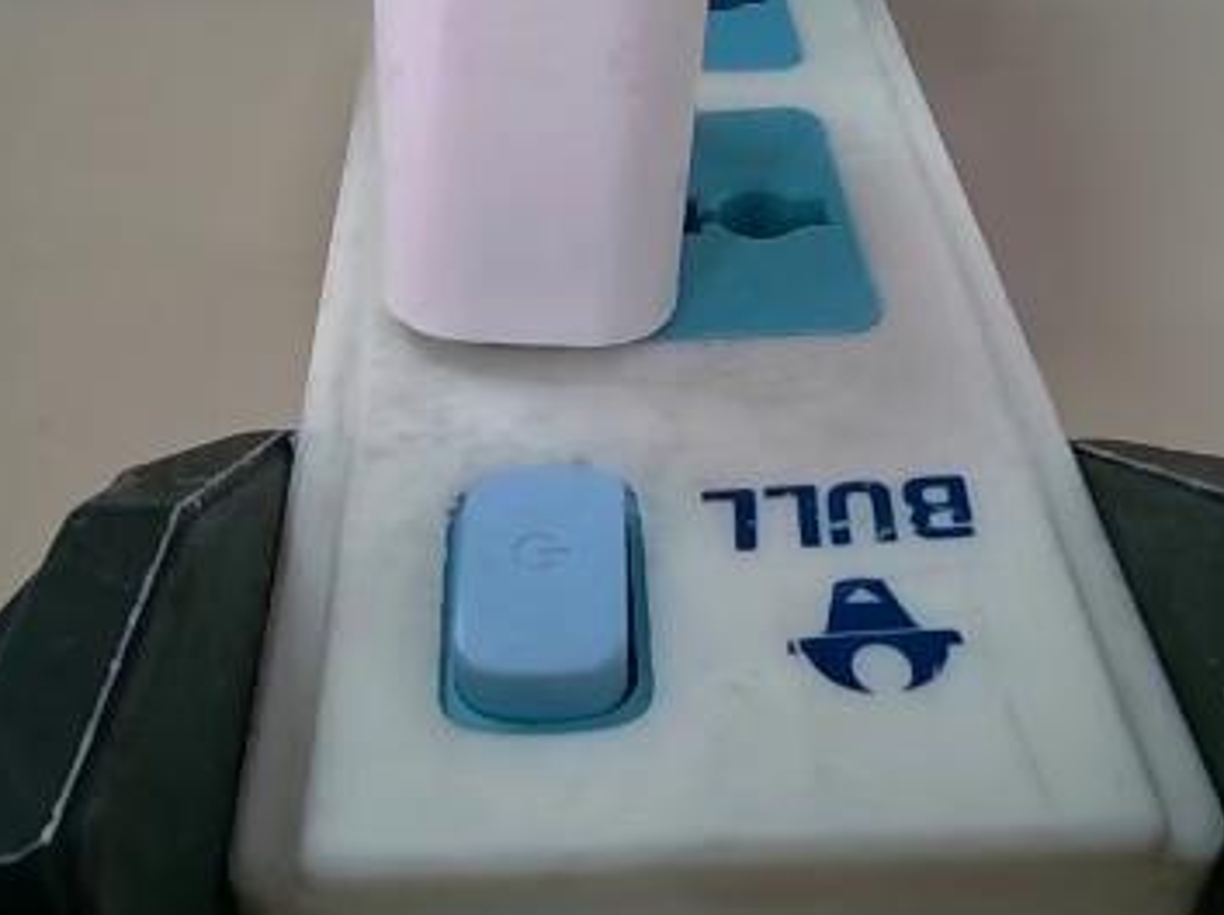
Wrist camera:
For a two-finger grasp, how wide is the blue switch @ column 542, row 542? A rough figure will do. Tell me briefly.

About 11mm across.

